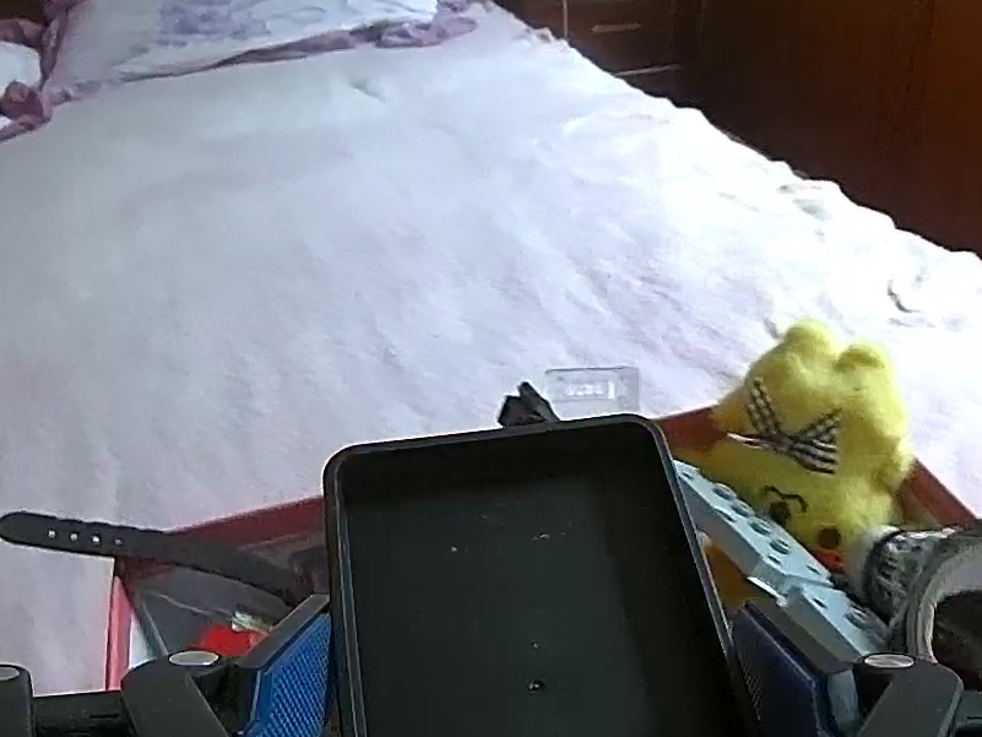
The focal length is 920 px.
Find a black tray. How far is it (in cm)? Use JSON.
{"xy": [537, 635], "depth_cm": 14.4}
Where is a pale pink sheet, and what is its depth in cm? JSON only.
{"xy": [281, 244], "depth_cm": 71.3}
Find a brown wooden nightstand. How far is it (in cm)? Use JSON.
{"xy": [613, 6], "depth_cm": 161.3}
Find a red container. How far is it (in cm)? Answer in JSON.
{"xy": [942, 497], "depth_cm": 29.3}
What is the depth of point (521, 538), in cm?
15.6
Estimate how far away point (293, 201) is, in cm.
79.5
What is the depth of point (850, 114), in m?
1.662
